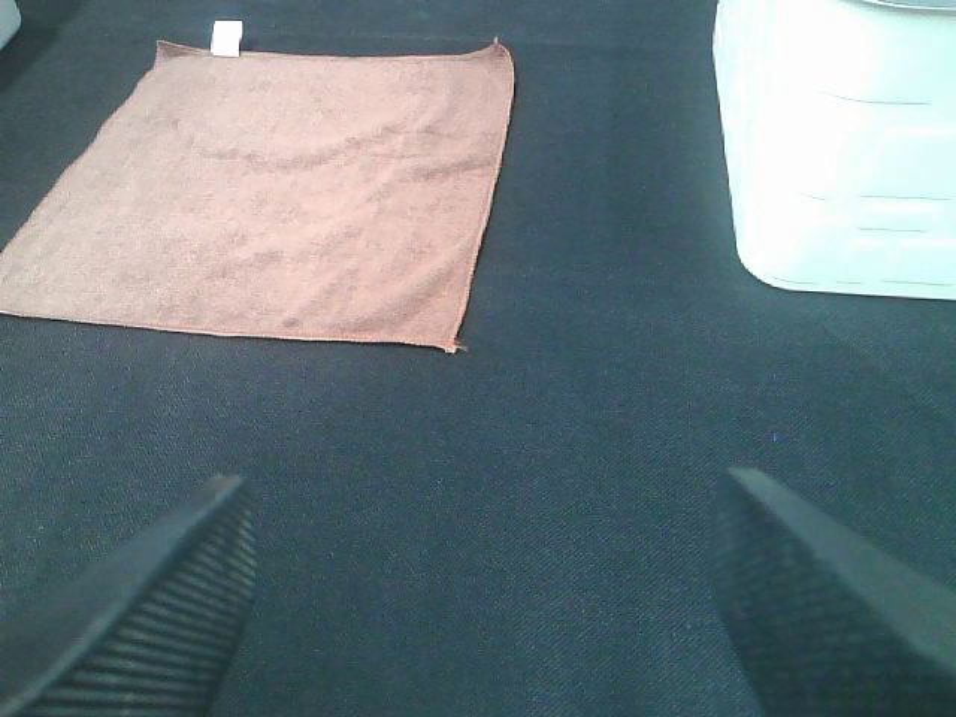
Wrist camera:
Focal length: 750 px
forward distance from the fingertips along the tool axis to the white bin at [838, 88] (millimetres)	267
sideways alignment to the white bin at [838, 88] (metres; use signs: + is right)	+0.17
